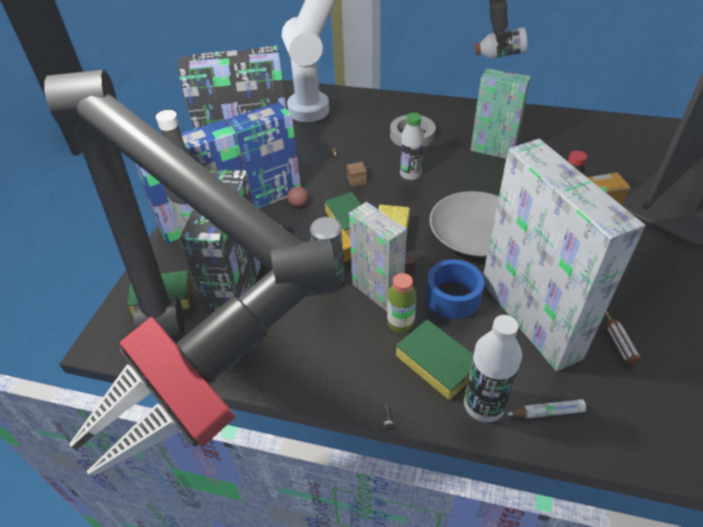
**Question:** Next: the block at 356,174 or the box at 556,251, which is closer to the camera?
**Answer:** the box

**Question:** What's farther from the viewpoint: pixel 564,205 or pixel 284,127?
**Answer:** pixel 284,127

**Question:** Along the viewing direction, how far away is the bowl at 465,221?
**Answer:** 114.2 cm

